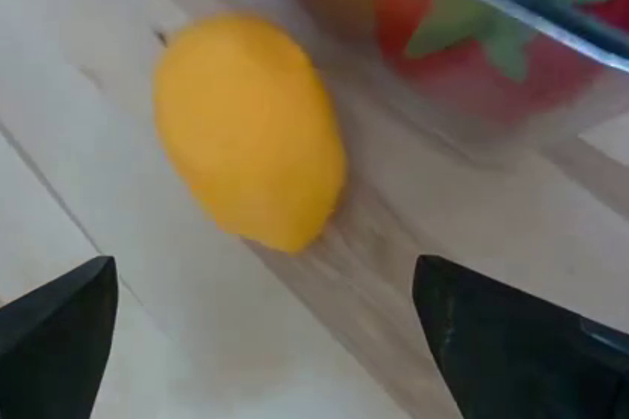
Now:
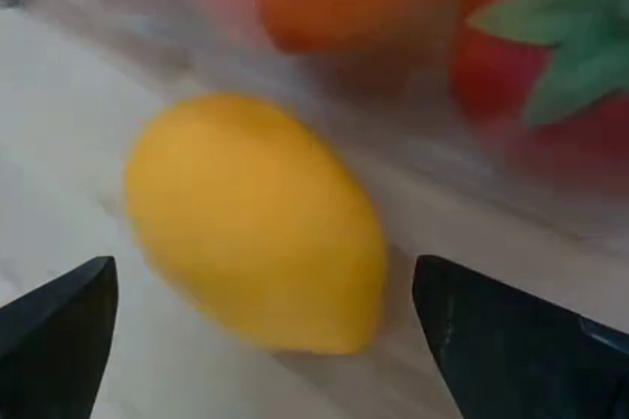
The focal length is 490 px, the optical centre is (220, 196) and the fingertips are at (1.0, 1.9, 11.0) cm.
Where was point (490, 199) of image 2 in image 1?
[409, 122]
